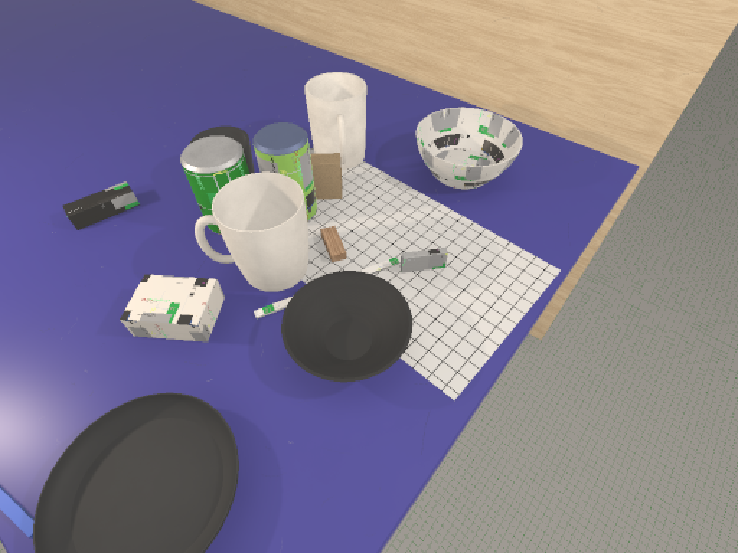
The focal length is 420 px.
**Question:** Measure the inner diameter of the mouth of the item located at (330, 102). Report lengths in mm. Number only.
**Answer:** 79

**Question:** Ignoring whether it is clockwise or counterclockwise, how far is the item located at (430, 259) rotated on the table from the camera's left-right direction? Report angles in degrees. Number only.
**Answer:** 9

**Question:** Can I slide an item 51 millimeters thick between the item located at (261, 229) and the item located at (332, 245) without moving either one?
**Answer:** no

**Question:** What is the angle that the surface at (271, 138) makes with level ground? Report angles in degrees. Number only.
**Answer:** 0

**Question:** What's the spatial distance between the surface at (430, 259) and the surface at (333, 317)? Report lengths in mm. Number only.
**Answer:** 138

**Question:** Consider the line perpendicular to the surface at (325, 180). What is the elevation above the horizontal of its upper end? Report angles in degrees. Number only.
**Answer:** 0

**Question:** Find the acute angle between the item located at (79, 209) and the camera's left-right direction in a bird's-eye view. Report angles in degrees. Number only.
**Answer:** 37

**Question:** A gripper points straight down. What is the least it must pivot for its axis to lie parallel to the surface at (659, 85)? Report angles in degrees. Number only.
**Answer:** 0

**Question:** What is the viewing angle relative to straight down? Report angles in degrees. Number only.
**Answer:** 39

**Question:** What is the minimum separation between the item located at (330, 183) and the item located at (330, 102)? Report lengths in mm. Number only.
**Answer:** 12

